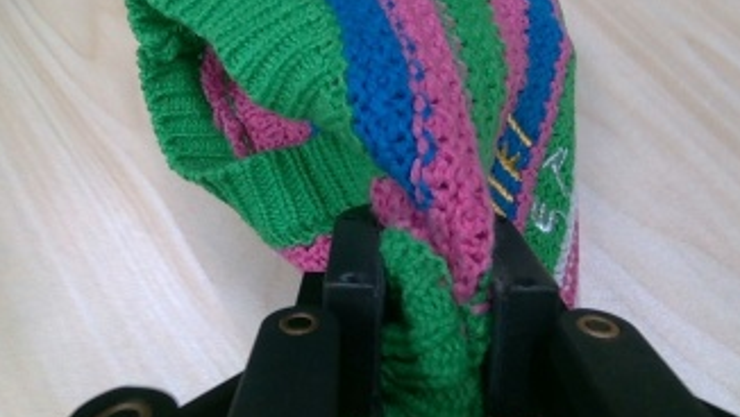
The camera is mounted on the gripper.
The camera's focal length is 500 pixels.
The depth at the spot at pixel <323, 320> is 7.0 centimetres.
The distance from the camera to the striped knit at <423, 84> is 8.5 centimetres.
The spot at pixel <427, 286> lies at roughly 7.9 centimetres from the camera.
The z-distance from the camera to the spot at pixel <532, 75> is 11.7 centimetres.
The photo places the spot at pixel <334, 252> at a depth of 8.3 centimetres.
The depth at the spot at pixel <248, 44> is 9.2 centimetres.
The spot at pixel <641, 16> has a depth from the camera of 18.2 centimetres.
